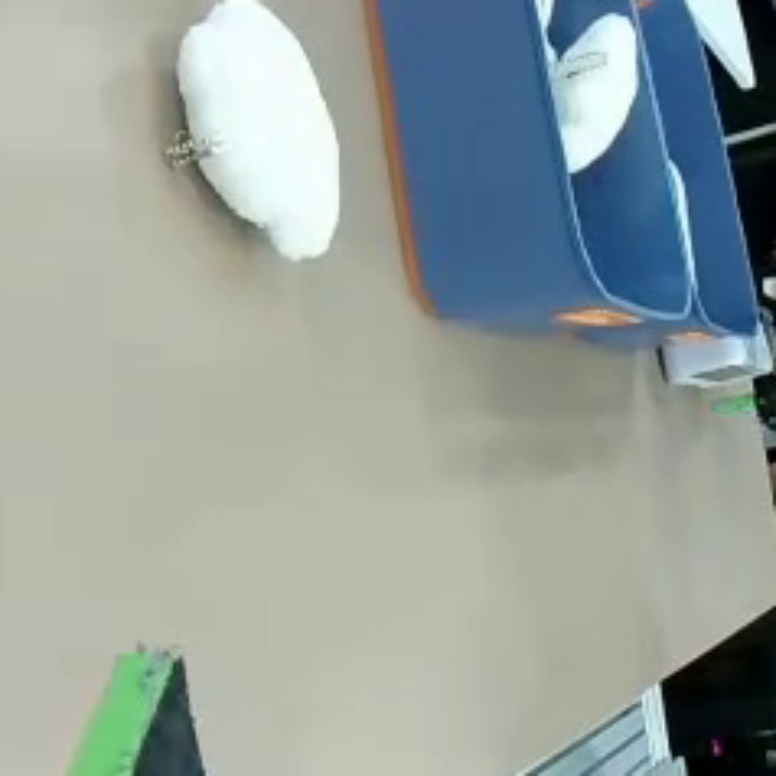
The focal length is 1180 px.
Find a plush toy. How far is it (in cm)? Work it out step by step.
Pixel: (262, 145)
Opposite edges: (217, 189), (311, 73)
Size in the image = √((311 - 217)² + (189 - 73)²) = 149 px
Real size ≈ 6.1 cm
Depth = focal length · real size / size in the image = 1180 · 6.1 / 149 = 48.3 cm
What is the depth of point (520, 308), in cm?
59.2
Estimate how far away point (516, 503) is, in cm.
72.1
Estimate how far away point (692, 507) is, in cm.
107.4
